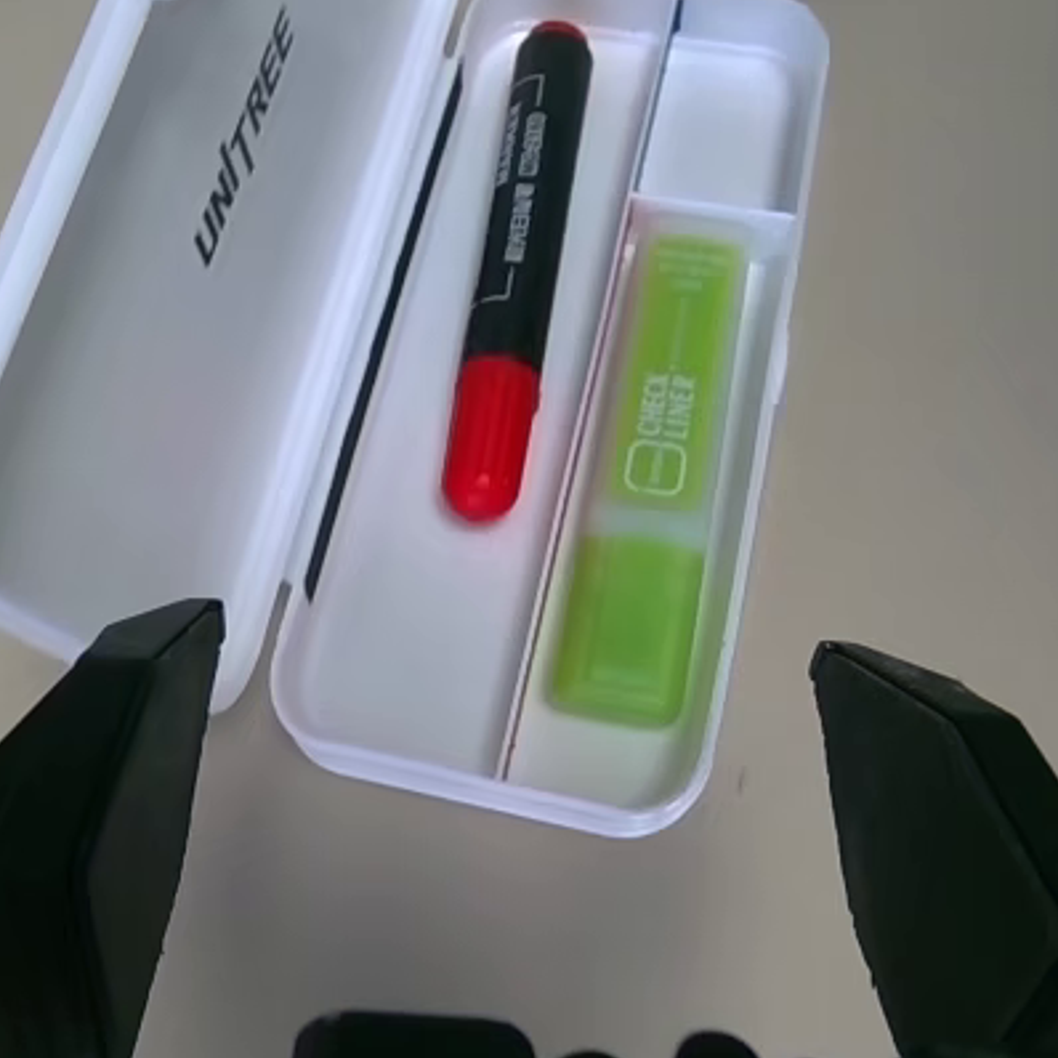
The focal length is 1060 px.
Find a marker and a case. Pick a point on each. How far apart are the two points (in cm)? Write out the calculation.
Marker: pixel (495, 402), depth: about 22.1 cm
Case: pixel (195, 397), depth: about 18.5 cm
Difference across the image: about 5.5 cm
Depth difference = 22.1 - 18.5 = 3.6 cm
Straight-line distance = sqrt(difference across the image^2 + depth difference^2) = sqrt(5.5^2 + 3.6^2) = 6.6 cm
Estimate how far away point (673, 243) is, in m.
0.234
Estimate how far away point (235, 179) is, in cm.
18.9
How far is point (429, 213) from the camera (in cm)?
24.9
